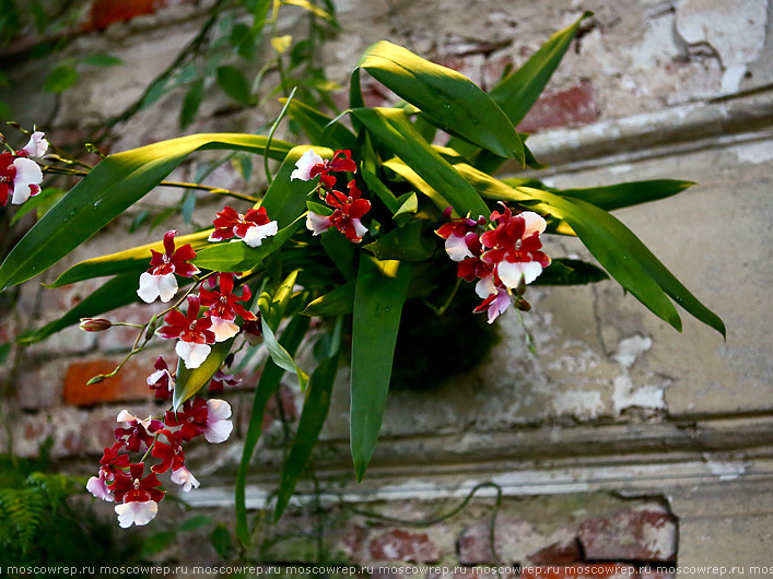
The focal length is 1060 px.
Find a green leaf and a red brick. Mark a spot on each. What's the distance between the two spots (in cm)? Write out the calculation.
Green leaf: at (110, 198), depth: about 94.3 cm
Red brick: at (631, 535), depth: about 114.7 cm
Difference across the image: about 62.5 cm
Depth difference = 114.7 - 94.3 = 20.4 cm
Straight-line distance = sqrt(difference across the image^2 + depth difference^2) = sqrt(62.5^2 + 20.4^2) = 65.7 cm
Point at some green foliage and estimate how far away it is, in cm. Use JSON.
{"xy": [337, 260], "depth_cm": 101.8}
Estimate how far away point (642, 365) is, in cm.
120.5
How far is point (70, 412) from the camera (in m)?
1.459
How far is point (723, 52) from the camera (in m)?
1.280
